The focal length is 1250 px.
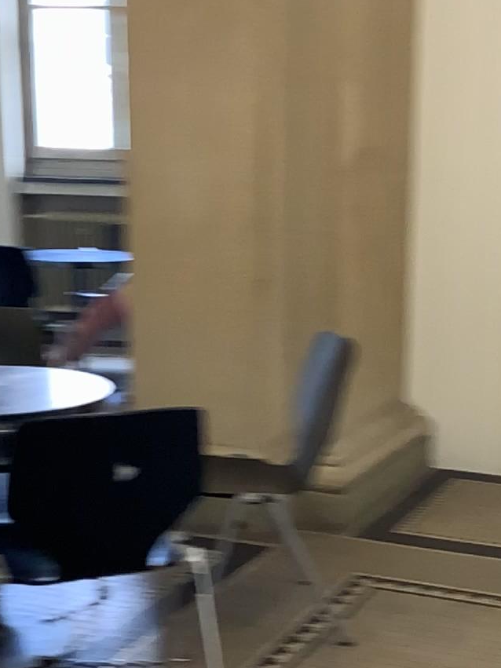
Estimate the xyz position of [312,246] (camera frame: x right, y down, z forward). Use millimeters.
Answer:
(217, -300, 4354)

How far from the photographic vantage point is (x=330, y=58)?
427 cm

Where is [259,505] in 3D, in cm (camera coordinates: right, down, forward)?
(3, 60, 437)

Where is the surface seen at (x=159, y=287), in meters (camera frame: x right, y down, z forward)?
(-0.32, -0.16, 4.48)

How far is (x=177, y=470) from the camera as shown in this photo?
2744 millimetres

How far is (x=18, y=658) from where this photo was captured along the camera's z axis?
3334 millimetres

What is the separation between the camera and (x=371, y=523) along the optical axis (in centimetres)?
437

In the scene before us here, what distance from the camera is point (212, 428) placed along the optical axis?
4404mm

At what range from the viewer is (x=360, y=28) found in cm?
431

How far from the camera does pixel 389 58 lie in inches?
175

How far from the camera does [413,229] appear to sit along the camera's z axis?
4.94 m

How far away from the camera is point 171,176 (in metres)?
4.38
